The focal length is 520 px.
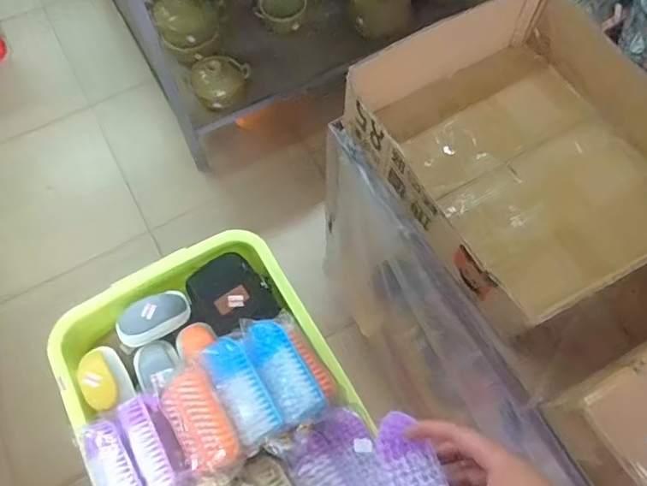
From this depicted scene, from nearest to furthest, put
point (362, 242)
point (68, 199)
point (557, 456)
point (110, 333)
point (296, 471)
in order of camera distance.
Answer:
point (296, 471) → point (557, 456) → point (110, 333) → point (362, 242) → point (68, 199)

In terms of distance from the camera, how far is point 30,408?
5.075ft

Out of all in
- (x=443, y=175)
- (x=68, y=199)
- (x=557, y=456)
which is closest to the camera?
(x=557, y=456)

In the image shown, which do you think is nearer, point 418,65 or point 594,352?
point 594,352

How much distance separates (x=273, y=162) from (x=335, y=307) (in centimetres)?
55.3

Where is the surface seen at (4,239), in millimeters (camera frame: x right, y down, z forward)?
(-1035, -13, 1674)

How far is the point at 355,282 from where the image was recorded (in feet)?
4.023

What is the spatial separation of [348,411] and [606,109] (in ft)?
2.304

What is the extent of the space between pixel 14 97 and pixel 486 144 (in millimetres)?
1813

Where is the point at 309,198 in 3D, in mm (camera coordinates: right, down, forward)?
(-50, -157, 1841)

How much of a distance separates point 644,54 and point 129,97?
5.043 feet

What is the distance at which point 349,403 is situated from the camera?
2.389ft

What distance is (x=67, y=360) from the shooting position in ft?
2.541

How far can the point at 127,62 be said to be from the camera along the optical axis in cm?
200.5

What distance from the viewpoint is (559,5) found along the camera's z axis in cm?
91.5

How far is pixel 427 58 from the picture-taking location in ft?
3.704

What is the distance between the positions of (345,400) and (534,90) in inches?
26.15

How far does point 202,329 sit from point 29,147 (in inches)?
55.01

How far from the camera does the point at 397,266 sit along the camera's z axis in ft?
3.113

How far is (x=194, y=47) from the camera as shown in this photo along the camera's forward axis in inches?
64.23

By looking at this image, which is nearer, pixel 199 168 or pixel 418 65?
pixel 418 65

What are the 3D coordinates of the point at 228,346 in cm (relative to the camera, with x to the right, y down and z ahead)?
(-12.2, 13.4, 66.3)

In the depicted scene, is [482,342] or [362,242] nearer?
[482,342]
